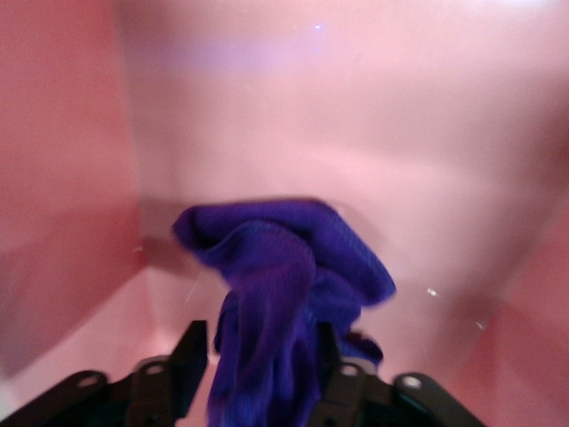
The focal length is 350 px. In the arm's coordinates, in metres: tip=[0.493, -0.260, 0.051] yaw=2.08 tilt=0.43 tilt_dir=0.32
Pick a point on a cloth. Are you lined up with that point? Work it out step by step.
Cloth: pixel (297, 269)
Spot straight below the gripper: (275, 269)
Error right in the picture ≈ 0.015 m
Error up in the picture ≈ 0.031 m
Picture right, in the arm's axes = (cos(yaw), sin(yaw)) = (cos(2.08), sin(2.08)) = (-0.487, 0.873)
Picture up, in the arm's axes = (-sin(yaw), cos(yaw)) = (-0.873, -0.487)
Move = error right · picture right + error up · picture up = 0.015 · (-0.487, 0.873) + 0.031 · (-0.873, -0.487) = (-0.034, -0.002) m
New position = tip + move = (0.493, -0.260) + (-0.034, -0.002) = (0.459, -0.262) m
Length of the move = √((-0.034)² + (-0.002)²) = 0.034 m
Lined up (within 0.02 m)? 0.034 ≥ 0.02, so no
